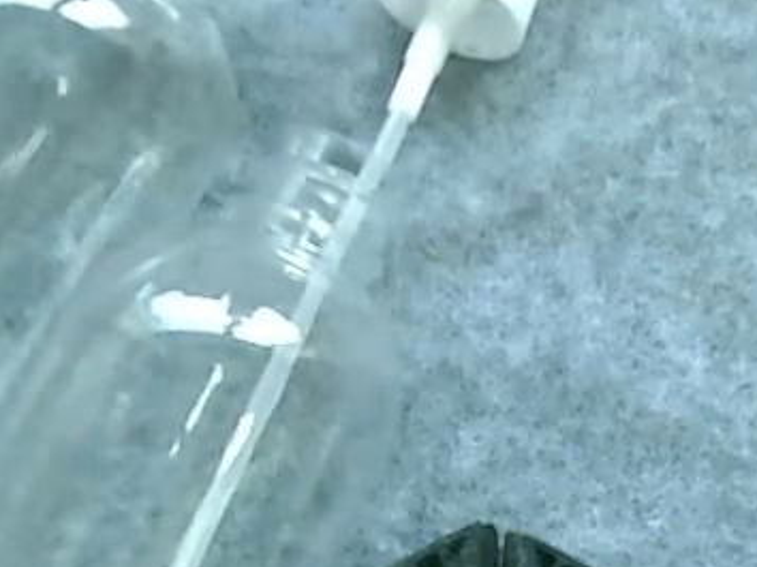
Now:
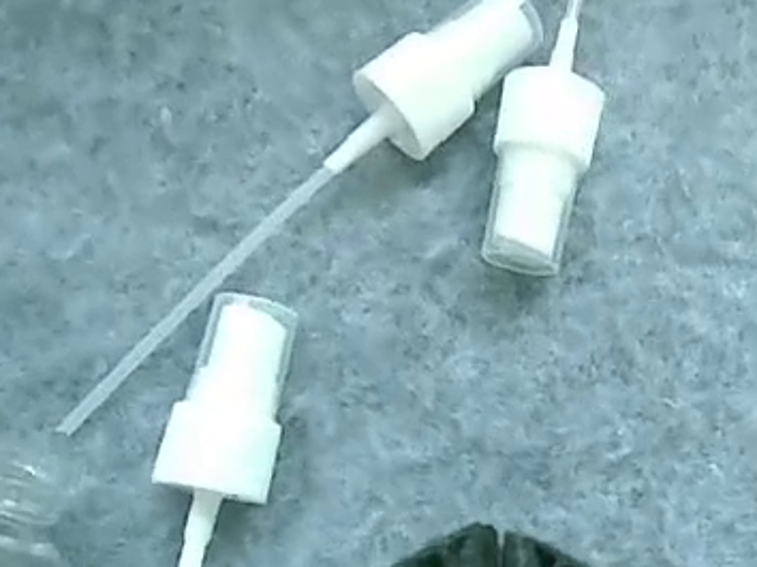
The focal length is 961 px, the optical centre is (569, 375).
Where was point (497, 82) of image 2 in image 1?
out of view
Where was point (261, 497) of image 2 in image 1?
[520, 31]
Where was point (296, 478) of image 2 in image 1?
[557, 43]
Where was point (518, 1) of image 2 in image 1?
out of view
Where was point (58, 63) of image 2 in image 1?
out of view
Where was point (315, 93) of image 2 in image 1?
out of view
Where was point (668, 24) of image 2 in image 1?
out of view
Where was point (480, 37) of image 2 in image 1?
out of view
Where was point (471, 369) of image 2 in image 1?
out of view
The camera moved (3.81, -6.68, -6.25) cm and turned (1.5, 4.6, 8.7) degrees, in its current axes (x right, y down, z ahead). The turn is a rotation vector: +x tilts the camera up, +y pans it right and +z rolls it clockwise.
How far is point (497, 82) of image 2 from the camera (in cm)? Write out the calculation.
Same point in image 1: out of view, so can't triangulate
Depth by eye ≈ 22.7 cm
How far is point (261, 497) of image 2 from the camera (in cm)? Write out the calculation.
Same point in image 1: (520, 31)
Lens distortion: small
Without the rotation = (520, 31) rotated by (-1.5, -4.6, -8.7) degrees = (393, 73)
Disparity in y = 73 - 497 = -424 px
Pixels from centre = 73 - 375 = -302 px
Depth = (focal length * move down - pixels from centre * move ahead) / disparity = (961 * (-6.68) - (-302) * (-6.25)) / (-424) = (-6419.48 - 1887.5) / (-424) = -8306.98 / (-424) = 19.6 cm
